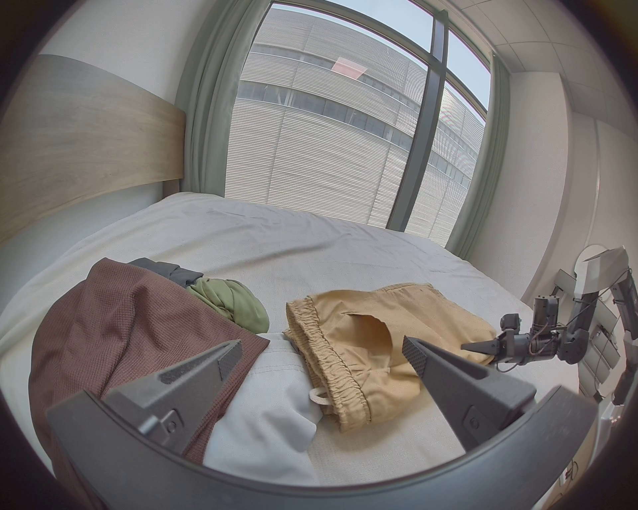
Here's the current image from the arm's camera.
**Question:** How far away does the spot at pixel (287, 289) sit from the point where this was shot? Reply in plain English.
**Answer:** Estimated at 32.2 cm.

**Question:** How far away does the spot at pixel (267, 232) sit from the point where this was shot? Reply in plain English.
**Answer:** Estimated at 54.9 cm.

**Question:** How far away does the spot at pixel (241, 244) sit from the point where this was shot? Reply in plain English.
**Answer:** Estimated at 42.2 cm.

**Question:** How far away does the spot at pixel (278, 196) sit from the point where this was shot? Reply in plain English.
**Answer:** Estimated at 109.4 cm.

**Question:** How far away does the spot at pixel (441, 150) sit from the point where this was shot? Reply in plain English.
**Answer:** Estimated at 114.6 cm.

